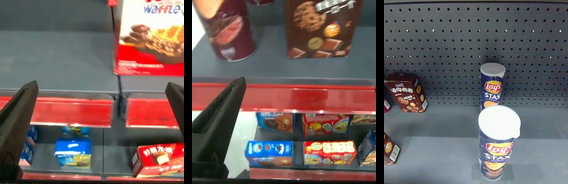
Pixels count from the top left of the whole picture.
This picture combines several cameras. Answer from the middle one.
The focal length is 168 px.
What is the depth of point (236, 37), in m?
0.213
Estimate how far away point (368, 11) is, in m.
0.331
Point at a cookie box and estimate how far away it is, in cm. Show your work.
Pixel: (320, 28)
Edge pixels: (286, 29), (355, 29)
Apparent size = 355 − 286 = 69 px
Physical size ≈ 8.6 cm
Depth = focal length × physical size ÷ apparent size = 168 × 8.6 ÷ 69 = 20.9 cm
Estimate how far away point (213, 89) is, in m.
0.222
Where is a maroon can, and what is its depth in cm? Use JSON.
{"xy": [228, 28], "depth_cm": 20.0}
